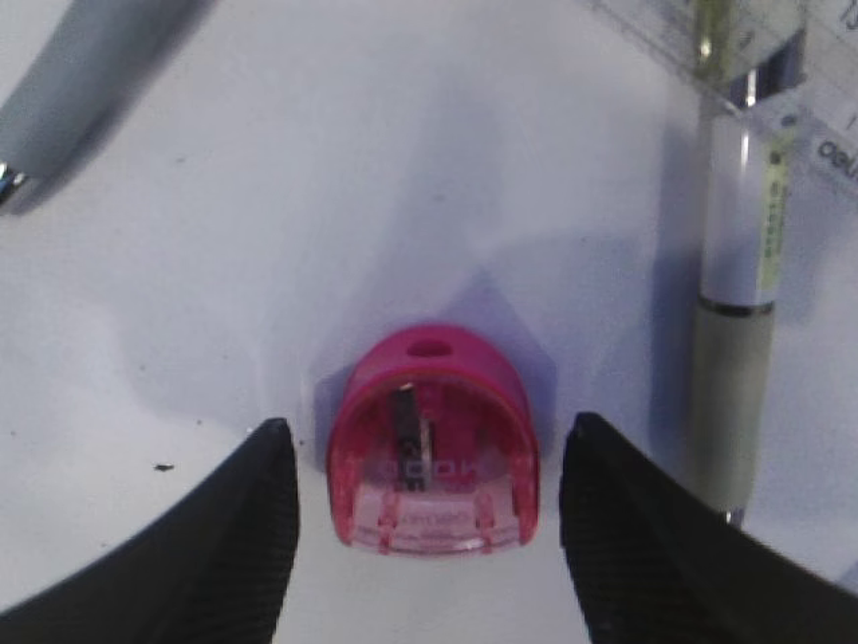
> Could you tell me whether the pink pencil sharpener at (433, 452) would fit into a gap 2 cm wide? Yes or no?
no
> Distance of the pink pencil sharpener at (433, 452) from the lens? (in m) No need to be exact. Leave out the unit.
0.11
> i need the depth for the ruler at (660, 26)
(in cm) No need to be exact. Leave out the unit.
10
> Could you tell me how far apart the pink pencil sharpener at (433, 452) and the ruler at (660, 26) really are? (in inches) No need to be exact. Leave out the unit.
3
